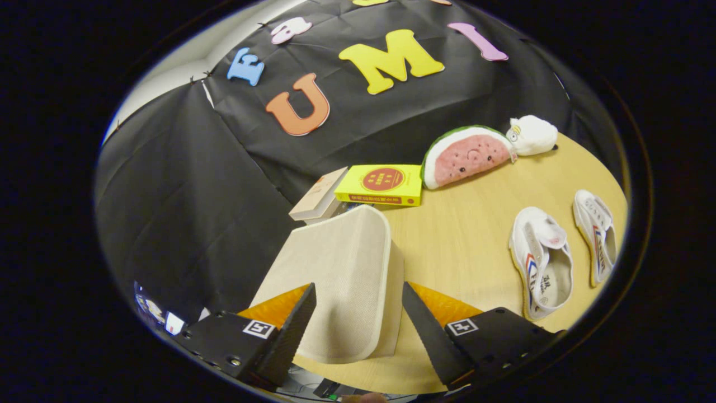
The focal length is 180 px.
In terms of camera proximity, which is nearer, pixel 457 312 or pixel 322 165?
pixel 457 312

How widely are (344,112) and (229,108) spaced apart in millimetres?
717

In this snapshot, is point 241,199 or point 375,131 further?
point 241,199

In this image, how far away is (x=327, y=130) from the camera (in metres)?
0.72

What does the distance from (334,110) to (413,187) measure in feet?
1.66

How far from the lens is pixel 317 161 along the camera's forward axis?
822 mm

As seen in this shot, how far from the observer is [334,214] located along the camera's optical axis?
1.851ft

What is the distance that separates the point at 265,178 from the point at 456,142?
0.96 metres

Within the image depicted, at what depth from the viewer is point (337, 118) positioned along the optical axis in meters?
0.68

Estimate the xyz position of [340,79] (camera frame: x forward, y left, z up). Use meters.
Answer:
(0.555, 0.094, 0.585)

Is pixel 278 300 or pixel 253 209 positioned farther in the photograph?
pixel 253 209

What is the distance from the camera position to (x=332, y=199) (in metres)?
0.58

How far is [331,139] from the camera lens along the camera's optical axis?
2.428 feet

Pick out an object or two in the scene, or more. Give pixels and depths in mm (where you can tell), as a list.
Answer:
- wooden table [464, 235]: 326 mm
- pale book [320, 196]: 596 mm
- watermelon plush [467, 154]: 396 mm
- white plush toy [531, 135]
- yellow book [383, 184]: 520 mm

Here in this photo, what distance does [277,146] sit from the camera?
2.628 ft

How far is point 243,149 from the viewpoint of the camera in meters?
0.82

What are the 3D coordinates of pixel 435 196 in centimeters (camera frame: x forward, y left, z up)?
(48.1, -20.4, 2.6)

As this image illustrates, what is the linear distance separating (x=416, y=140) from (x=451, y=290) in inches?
24.68
